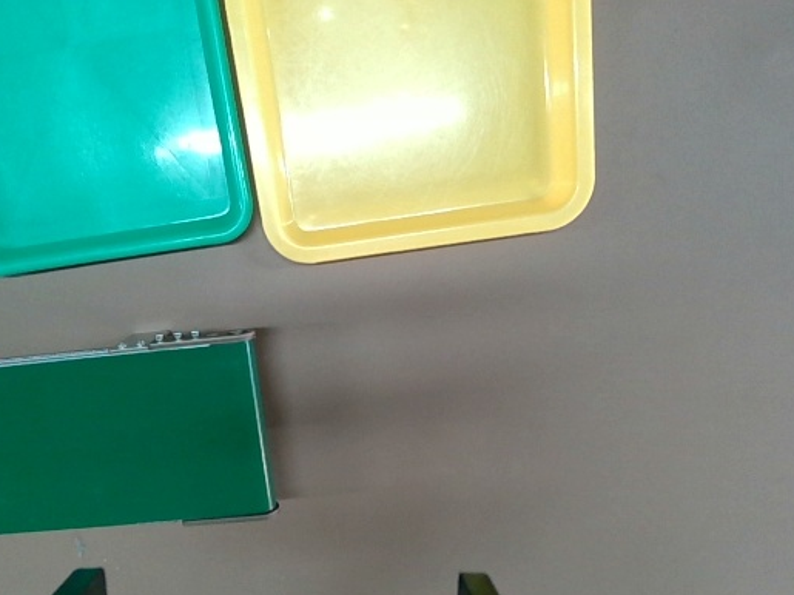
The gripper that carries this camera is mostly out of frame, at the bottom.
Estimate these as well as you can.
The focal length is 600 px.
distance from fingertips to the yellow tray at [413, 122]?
16.6 in.
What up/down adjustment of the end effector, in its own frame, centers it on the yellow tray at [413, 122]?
Up 8.8 in.
